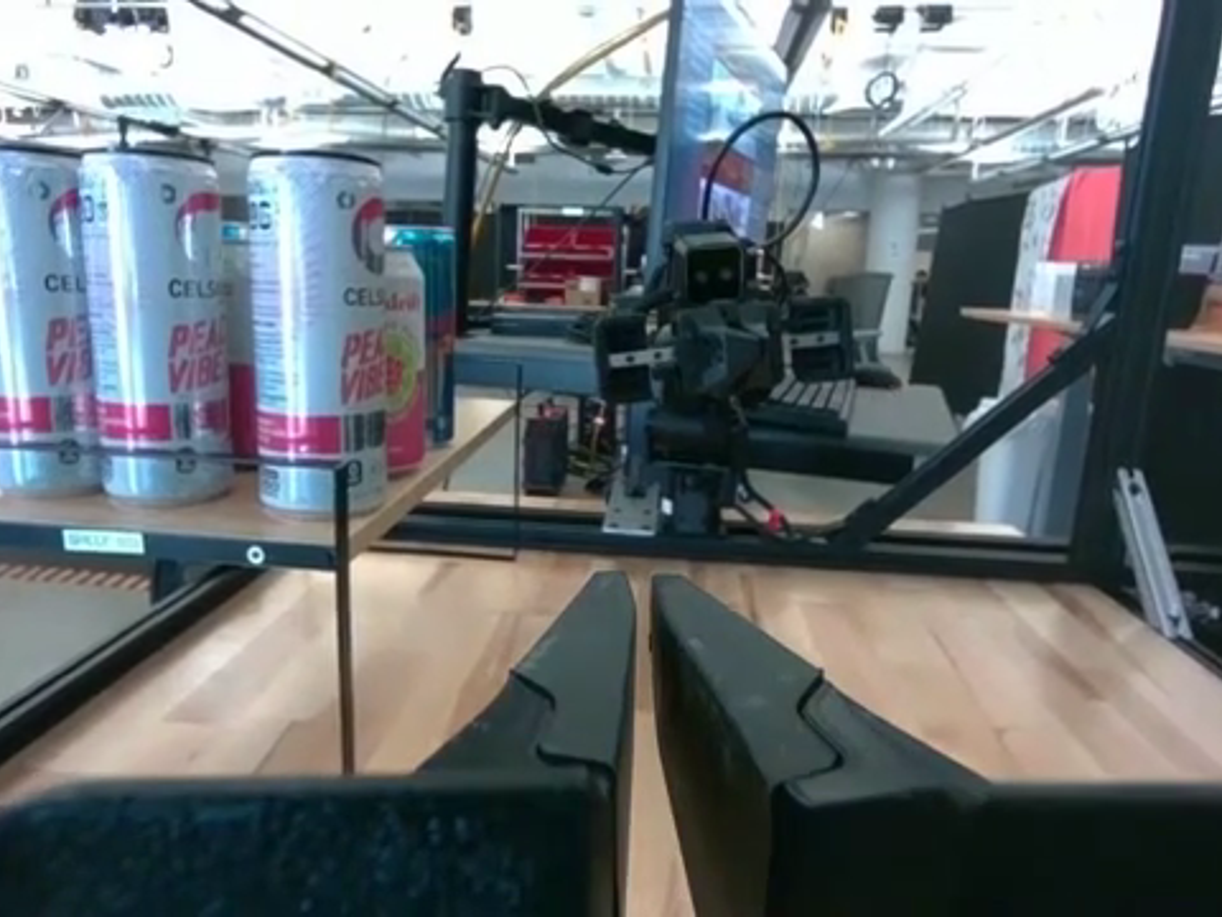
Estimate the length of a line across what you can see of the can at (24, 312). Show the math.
Actual size ~ 15.1 cm
Opposite edges: (13, 148), (38, 496)
Apparent size = sqrt((38 - 13)**2 + (496 - 148)**2) = 349 px
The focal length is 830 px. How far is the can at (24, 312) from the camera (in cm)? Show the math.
Depth = focal length * actual size / apparent size = 830 * 15.1 / 349 = 35.9 cm
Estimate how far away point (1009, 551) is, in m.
0.760
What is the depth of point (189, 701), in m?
0.489
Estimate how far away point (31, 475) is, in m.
0.371
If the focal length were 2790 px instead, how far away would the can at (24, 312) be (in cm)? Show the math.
Depth = focal length * actual size / apparent size = 2790 * 15.1 / 349 = 120.7 cm
